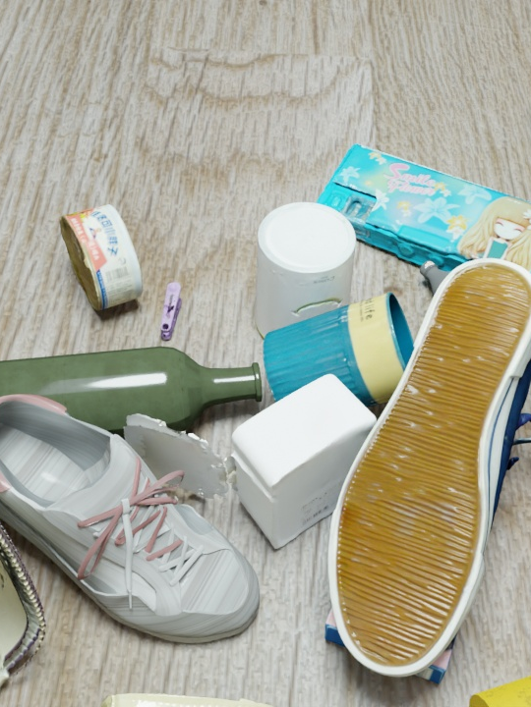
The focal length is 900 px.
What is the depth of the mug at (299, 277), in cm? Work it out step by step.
Edge pixels: (301, 202), (301, 320)
Actual size ≈ 10.0 cm
Size in pixels = 320 - 202 = 118 px
Depth = focal length · actual size / size in pixels = 900 · 10.0 / 118 = 76.3 cm
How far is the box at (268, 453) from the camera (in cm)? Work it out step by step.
Edge pixels: (124, 428), (372, 426)
Actual size ≈ 17.9 cm
Size in pixels = √((372 - 124)² + (428 - 426)²) = 248 px
Depth = focal length · actual size / size in pixels = 900 · 17.9 / 248 = 65.0 cm
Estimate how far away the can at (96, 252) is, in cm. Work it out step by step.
Edge pixels: (86, 210), (121, 305)
Actual size ≈ 8.7 cm
Size in pixels = √((121 - 86)² + (305 - 210)²) = 101 px
Depth = focal length · actual size / size in pixels = 900 · 8.7 / 101 = 77.5 cm
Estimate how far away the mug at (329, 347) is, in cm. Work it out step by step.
Edge pixels: (263, 347), (413, 347)
Actual size ≈ 12.1 cm
Size in pixels = 413 - 263 = 150 px
Depth = focal length · actual size / size in pixels = 900 · 12.1 / 150 = 72.6 cm
